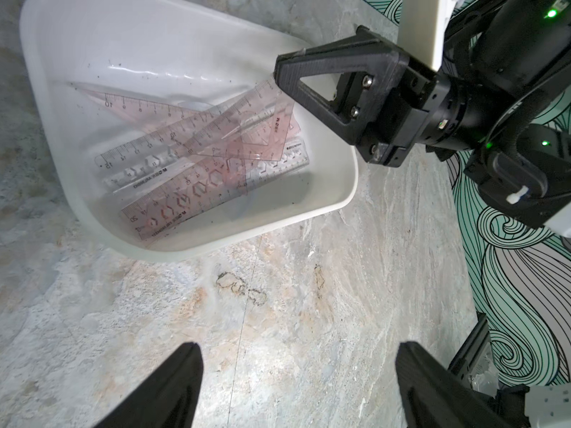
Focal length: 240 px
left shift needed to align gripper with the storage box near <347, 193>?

no

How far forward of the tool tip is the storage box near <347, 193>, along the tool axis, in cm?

18.0 centimeters.

